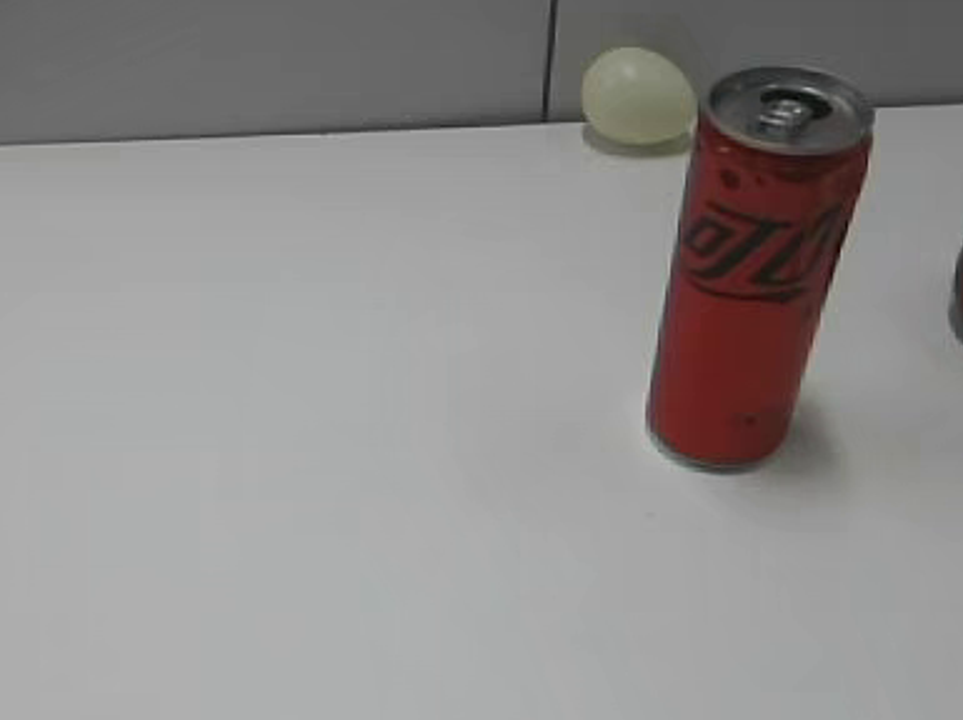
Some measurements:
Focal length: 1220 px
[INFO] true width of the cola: 50 mm
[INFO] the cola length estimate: 143 mm
